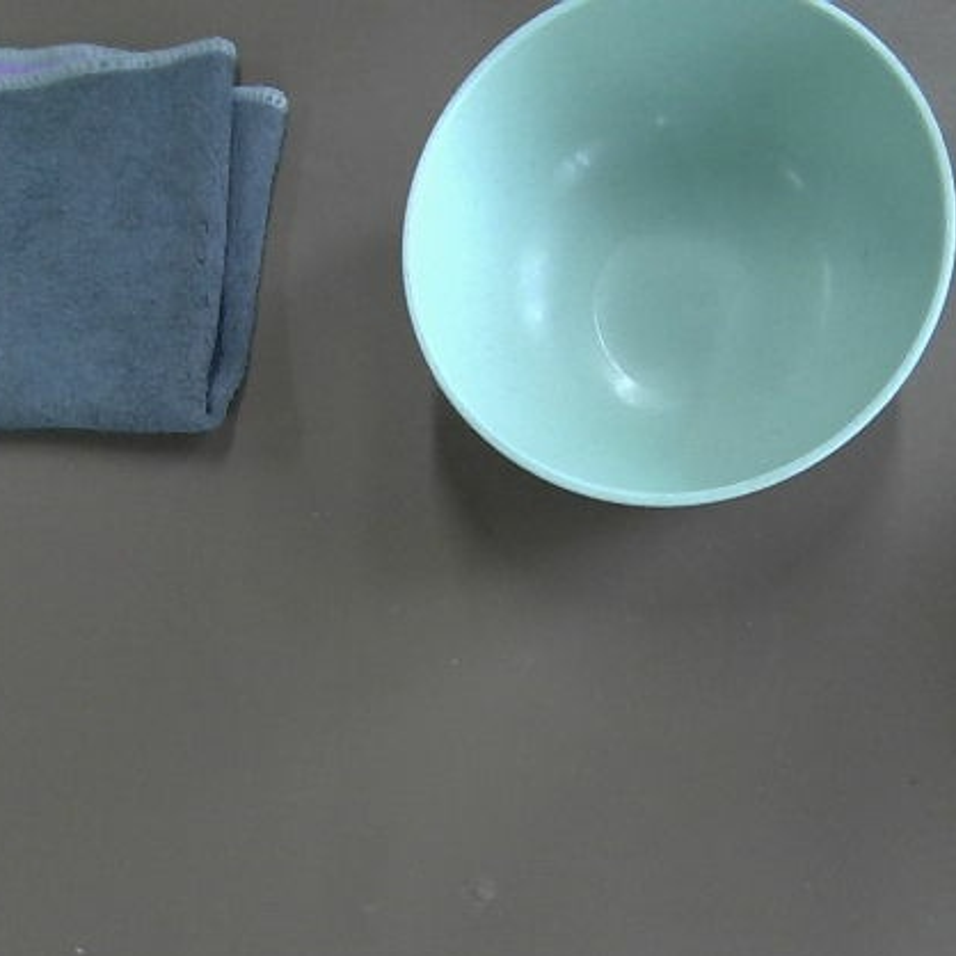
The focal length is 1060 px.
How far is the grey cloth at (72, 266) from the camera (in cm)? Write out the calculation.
Real size ≈ 12.8 cm
Endpoints: (72, 46), (72, 426)
Size in pixels = 426 − 46 = 380 px
Distance = focal length × real size ÷ size in pixels = 1060 × 12.8 ÷ 380 = 35.7 cm
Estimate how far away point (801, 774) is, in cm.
29.4
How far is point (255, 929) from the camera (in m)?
0.316
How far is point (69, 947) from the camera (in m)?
0.325
